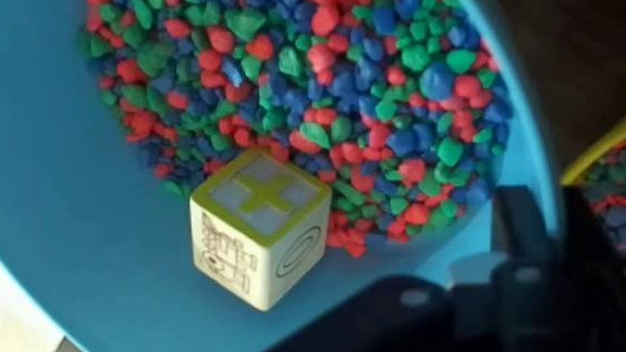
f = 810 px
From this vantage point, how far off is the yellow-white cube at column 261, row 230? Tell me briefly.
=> 9.3 in or so.
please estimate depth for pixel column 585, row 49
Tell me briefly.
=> I'd estimate 10.3 in.
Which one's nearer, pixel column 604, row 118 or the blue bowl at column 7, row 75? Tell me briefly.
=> It looks like the blue bowl at column 7, row 75 is nearer.
